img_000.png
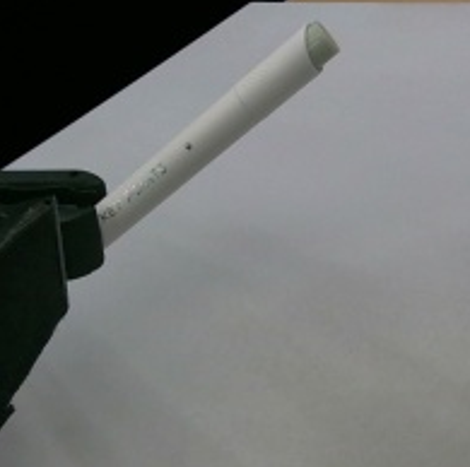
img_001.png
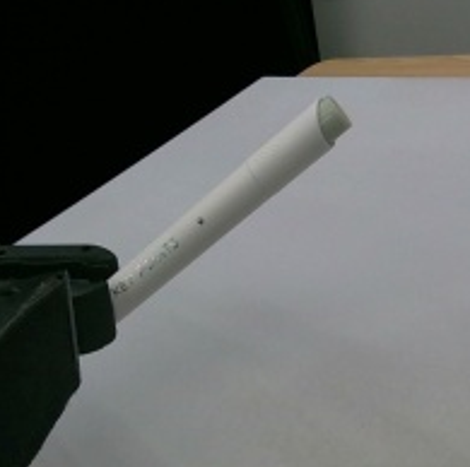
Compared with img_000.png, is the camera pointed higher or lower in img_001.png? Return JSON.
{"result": "higher"}
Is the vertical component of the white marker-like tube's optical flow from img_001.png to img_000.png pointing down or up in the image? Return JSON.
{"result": "up"}
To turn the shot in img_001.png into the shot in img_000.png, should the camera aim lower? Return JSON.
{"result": "yes"}
